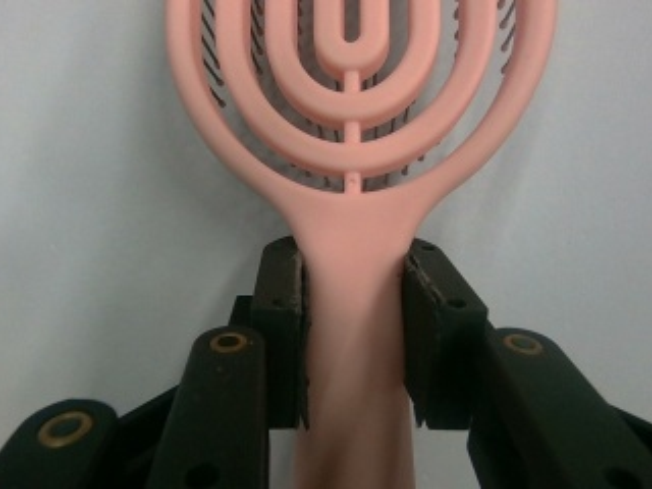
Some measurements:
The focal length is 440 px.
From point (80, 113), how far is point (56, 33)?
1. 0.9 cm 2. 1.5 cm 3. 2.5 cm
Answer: 3. 2.5 cm
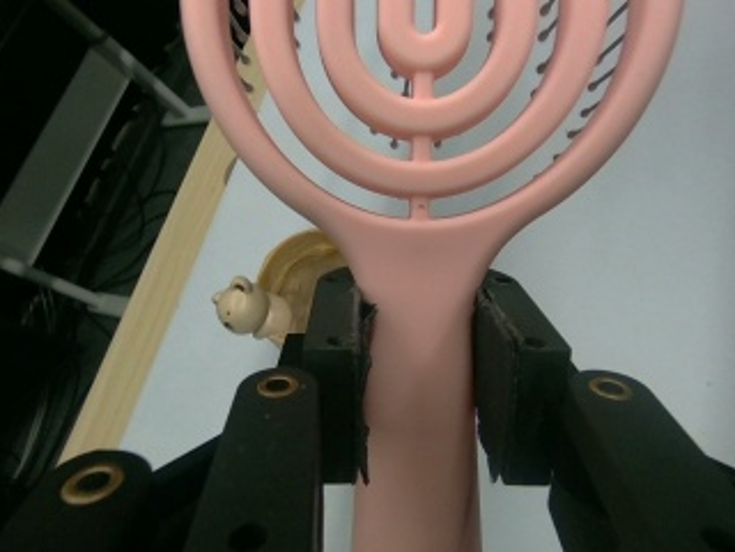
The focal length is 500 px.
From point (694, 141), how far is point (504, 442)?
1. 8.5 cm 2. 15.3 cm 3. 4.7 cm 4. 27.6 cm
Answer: 4. 27.6 cm
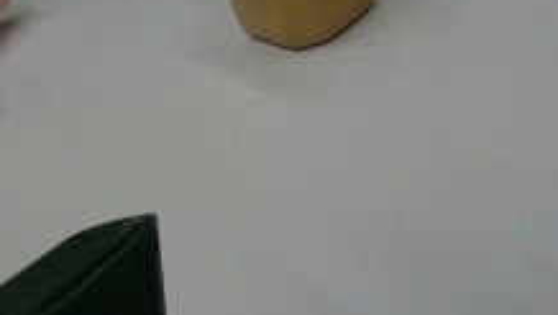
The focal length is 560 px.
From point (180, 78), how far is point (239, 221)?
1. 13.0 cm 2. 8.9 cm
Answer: 1. 13.0 cm
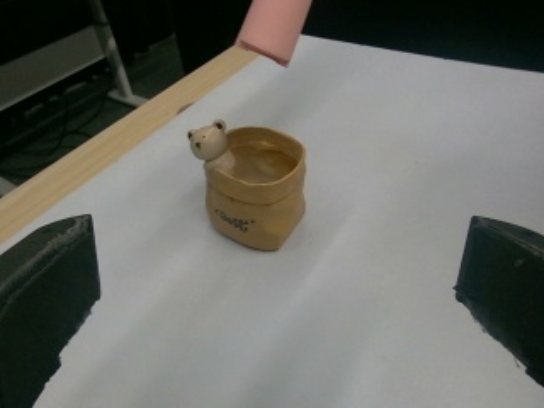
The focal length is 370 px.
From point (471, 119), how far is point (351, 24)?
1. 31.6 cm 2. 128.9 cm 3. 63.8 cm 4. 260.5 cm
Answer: 1. 31.6 cm
